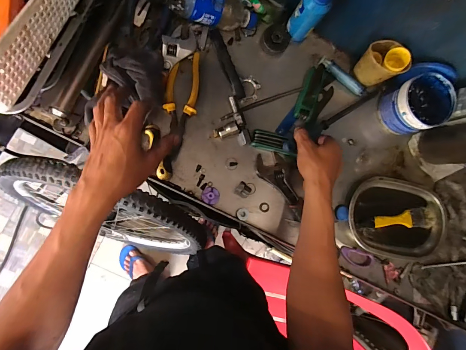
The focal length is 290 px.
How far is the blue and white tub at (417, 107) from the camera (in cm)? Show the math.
Edge pixels: (382, 123), (454, 87)
Actual size parallel to the image plane ≈ 16.1 cm
Size in the image = √((454 − 382)² + (123 − 87)²) = 80 px
Depth = focal length × actual size ÷ size in the image = 290 × 16.1 ÷ 80 = 58.4 cm
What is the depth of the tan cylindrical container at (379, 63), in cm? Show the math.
Edge pixels: (353, 74), (408, 50)
Actual size parallel to the image plane ≈ 11.9 cm
Size in the image = √((408 − 353)² + (74 − 50)²) = 60 px
Depth = focal length × actual size ÷ size in the image = 290 × 11.9 ÷ 60 = 57.5 cm
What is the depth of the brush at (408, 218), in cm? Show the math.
Edge pixels: (374, 217), (436, 217)
Actual size parallel to the image plane ≈ 13.0 cm
Size in the image = 436 − 374 = 62 px
Depth = focal length × actual size ÷ size in the image = 290 × 13.0 ÷ 62 = 60.8 cm
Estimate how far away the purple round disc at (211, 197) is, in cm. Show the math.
Edge pixels: (210, 186), (210, 205)
Actual size parallel to the image plane ≈ 3.6 cm
Size in the image = 205 − 186 = 19 px
Depth = focal length × actual size ÷ size in the image = 290 × 3.6 ÷ 19 = 54.9 cm
